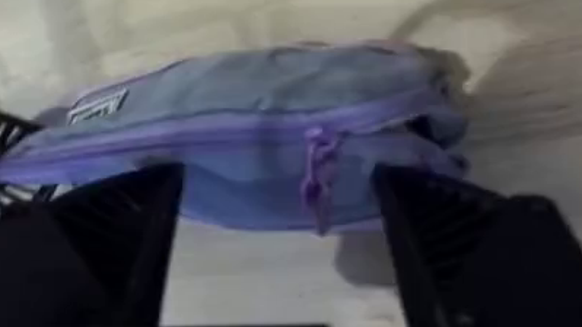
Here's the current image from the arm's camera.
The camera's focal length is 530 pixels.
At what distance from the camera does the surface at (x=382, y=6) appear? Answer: 0.251 metres
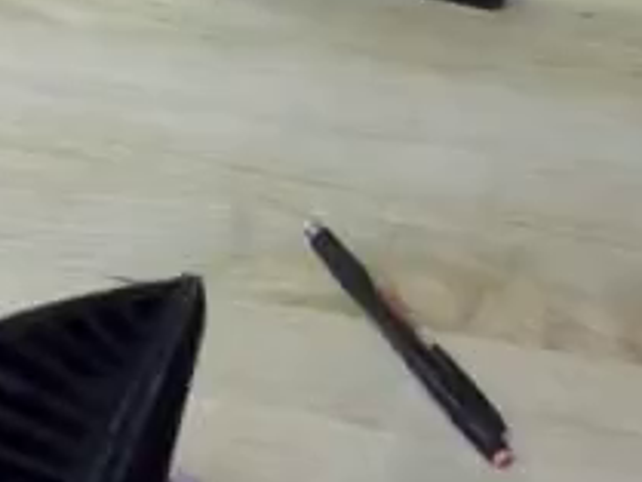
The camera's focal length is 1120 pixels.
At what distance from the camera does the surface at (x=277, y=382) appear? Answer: 0.478 metres
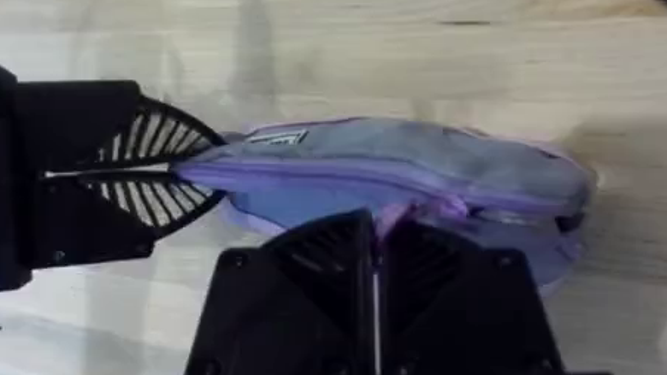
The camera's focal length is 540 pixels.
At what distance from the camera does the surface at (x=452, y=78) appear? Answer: 0.310 metres
